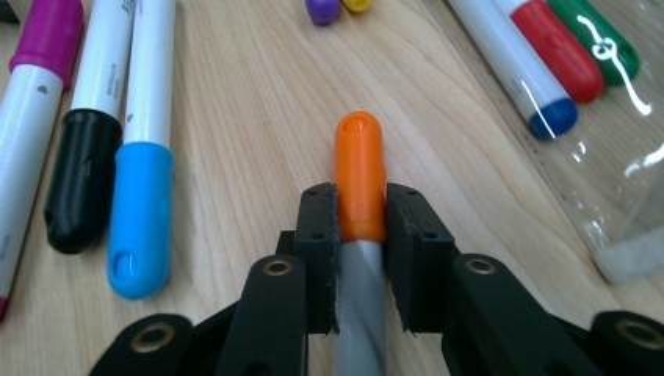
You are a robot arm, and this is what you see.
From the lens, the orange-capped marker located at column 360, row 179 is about 10 cm away.
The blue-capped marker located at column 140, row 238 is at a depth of 10 cm.
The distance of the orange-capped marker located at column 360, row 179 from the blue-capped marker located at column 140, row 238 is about 7 cm.
